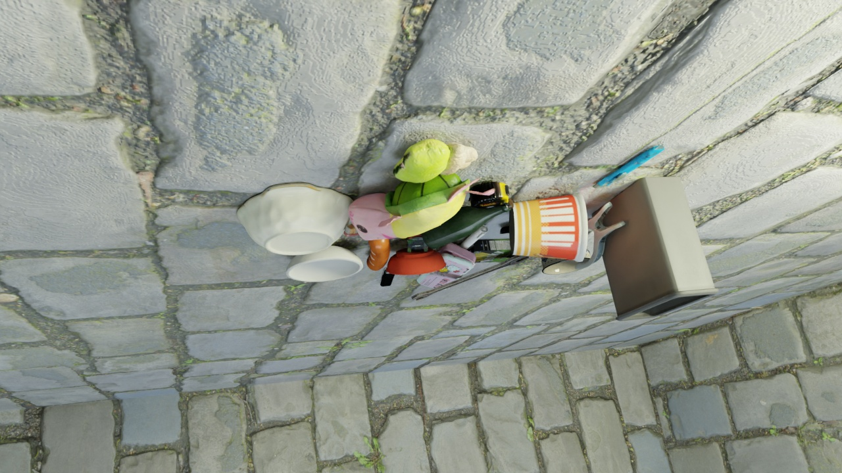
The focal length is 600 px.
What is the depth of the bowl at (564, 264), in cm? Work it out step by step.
Edges: (541, 263), (593, 253)
Physical size ~ 11.9 cm
Size in pixels = sqrt((593 - 541)**2 + (263 - 253)**2) = 53 px
Depth = focal length * physical size / size in pixels = 600 * 11.9 / 53 = 134.7 cm
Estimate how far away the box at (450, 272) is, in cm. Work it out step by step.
Edges: (460, 246), (428, 288)
Physical size ~ 11.6 cm
Size in pixels = sqrt((460 - 428)**2 + (288 - 246)**2) = 53 px
Depth = focal length * physical size / size in pixels = 600 * 11.6 / 53 = 131.3 cm
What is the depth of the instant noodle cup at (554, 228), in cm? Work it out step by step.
Edges: (509, 229), (588, 229)
Physical size ~ 14.2 cm
Size in pixels = 588 - 509 = 79 px
Depth = focal length * physical size / size in pixels = 600 * 14.2 / 79 = 107.8 cm
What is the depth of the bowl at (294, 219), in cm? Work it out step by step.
Edges: (236, 211), (345, 226)
Physical size ~ 17.9 cm
Size in pixels = sqrt((345 - 236)**2 + (226 - 211)**2) = 110 px
Depth = focal length * physical size / size in pixels = 600 * 17.9 / 110 = 97.6 cm
